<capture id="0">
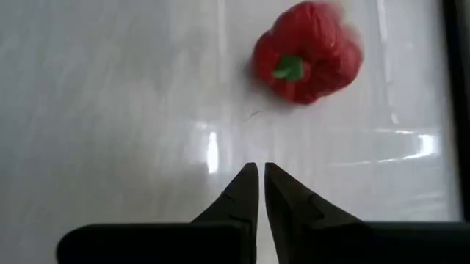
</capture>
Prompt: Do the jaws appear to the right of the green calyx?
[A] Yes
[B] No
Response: [B]

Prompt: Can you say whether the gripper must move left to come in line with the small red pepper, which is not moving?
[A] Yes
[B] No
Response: [B]

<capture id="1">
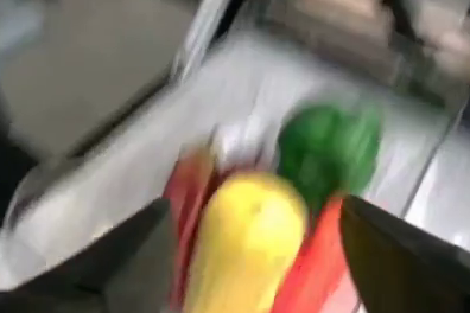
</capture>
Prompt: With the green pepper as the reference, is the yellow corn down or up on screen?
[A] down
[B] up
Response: [A]

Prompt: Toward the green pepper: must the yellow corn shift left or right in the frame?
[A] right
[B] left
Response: [A]

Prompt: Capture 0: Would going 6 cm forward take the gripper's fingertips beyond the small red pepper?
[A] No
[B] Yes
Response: [A]

